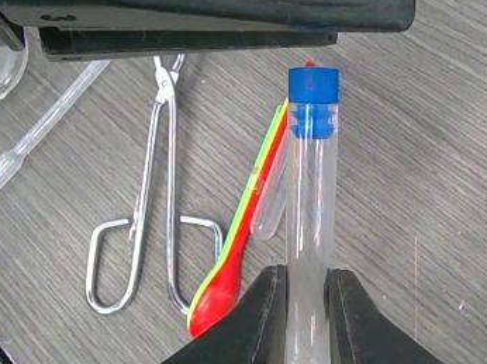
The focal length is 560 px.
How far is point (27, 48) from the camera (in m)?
0.330
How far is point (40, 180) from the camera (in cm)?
30.8
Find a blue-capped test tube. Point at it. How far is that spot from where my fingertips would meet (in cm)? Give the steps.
Where the fingertips would meet: pixel (308, 281), depth ≈ 14.9 cm
Blue-capped test tube: pixel (313, 83), depth ≈ 13.1 cm
Forward = object depth - fingertip depth = 13.1 - 14.9 = -1.8 cm
Right of the fingertips ≈ 0.1 cm
Down from the fingertips ≈ -4.9 cm
Straight-line distance = √(forward² + right² + down²) = √((-1.8)² + 0.1² + (-4.9)²) = 5.2 cm
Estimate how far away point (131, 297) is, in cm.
27.5
